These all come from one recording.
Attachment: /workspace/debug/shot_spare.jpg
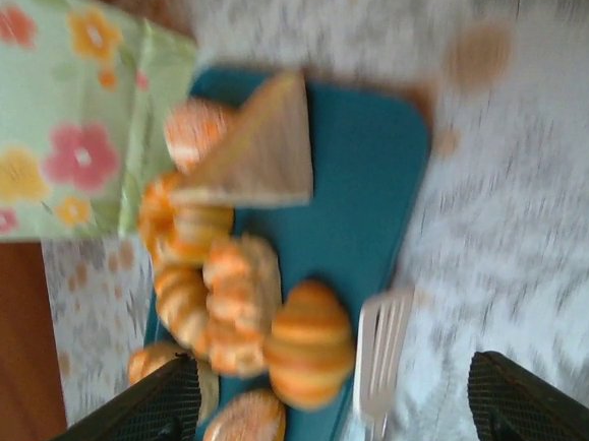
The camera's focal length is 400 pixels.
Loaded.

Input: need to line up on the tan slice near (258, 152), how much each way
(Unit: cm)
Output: Left by 4.8 centimetres / up by 0.6 centimetres.
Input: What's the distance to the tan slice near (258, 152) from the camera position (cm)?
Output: 26.5 centimetres.
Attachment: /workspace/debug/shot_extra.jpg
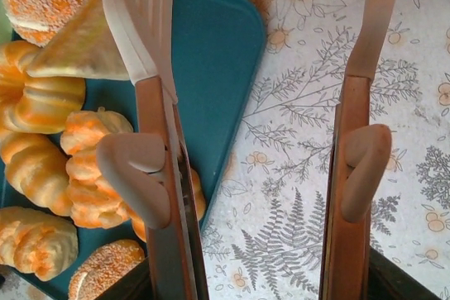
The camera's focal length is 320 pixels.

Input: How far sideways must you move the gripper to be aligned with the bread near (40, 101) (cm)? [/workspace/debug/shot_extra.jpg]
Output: Left by 19.6 centimetres.
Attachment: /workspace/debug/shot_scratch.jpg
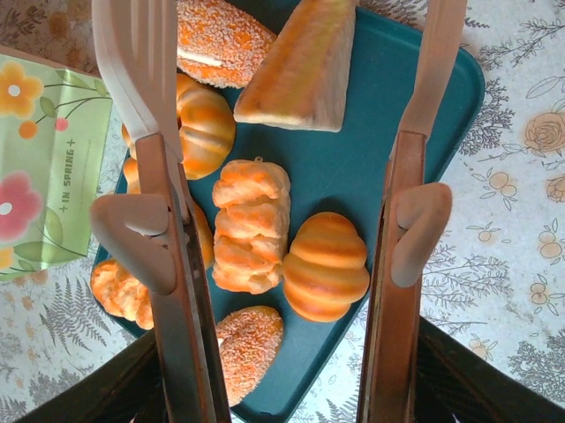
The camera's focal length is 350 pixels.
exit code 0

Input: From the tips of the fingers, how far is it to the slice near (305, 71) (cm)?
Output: 16.1 centimetres.
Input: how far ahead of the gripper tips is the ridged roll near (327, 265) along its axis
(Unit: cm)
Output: 13.8 centimetres.
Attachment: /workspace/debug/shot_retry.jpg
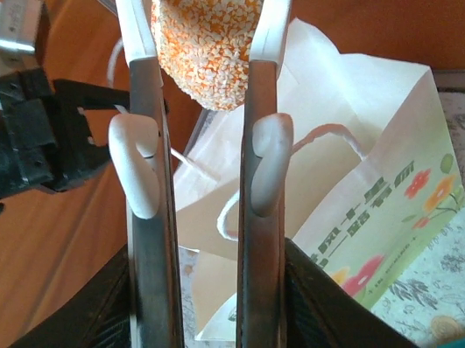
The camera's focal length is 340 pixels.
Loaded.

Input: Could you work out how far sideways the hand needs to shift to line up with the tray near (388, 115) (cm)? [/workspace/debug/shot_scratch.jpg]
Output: Right by 7.8 centimetres.
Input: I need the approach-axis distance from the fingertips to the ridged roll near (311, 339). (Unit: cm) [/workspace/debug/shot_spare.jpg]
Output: 13.9 centimetres.
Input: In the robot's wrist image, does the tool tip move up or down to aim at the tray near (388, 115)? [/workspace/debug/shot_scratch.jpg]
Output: Up.
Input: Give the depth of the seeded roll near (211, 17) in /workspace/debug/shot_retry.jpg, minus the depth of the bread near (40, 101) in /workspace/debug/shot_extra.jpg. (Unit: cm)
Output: -17.2 centimetres.
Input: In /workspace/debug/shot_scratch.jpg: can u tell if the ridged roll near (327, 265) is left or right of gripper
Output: Right.
